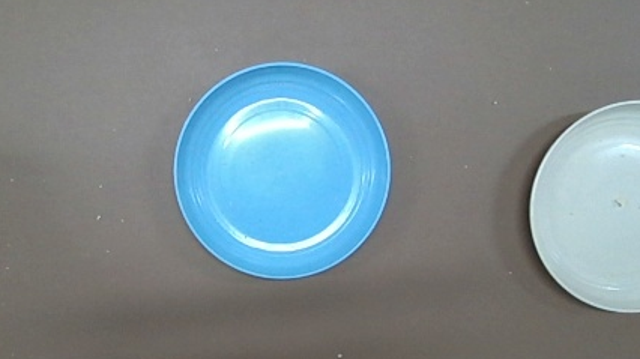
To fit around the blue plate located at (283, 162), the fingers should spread 19.7 cm.
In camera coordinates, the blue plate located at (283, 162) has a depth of 54.7 cm.
